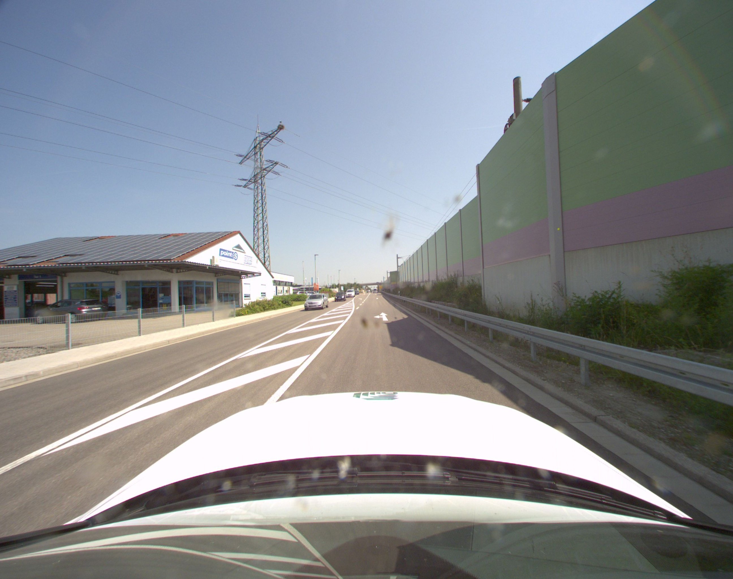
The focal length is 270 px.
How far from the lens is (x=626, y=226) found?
5.78 m

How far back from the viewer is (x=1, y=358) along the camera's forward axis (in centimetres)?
767

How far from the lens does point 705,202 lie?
4.79 m

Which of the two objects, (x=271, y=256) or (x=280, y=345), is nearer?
(x=280, y=345)

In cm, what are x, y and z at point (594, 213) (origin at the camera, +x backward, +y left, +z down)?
(-633, -513, -170)

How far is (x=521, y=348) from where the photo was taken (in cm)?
659

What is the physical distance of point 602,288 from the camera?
6.21 metres

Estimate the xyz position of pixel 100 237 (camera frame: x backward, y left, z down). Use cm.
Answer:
(-3159, 3120, -572)

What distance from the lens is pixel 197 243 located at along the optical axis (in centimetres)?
2649

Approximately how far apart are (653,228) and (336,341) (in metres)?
7.76

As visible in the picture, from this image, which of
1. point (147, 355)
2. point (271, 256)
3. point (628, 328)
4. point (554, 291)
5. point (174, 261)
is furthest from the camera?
point (271, 256)

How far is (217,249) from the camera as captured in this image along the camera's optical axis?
27.1 metres

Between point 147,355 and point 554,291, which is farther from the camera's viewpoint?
point 147,355

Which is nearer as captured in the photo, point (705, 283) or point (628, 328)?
point (705, 283)

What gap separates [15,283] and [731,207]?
3762 centimetres

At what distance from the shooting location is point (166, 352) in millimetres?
8206

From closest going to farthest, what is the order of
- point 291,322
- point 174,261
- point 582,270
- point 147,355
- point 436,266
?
point 582,270 → point 147,355 → point 291,322 → point 174,261 → point 436,266

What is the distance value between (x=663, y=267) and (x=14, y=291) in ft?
121

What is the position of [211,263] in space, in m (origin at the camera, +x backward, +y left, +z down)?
(-25.92, 15.13, -2.29)

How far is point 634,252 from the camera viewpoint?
18.7 feet

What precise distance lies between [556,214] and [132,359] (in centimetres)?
1181

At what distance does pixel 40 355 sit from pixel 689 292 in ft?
50.1

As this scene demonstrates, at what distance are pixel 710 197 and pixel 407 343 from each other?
6545 millimetres
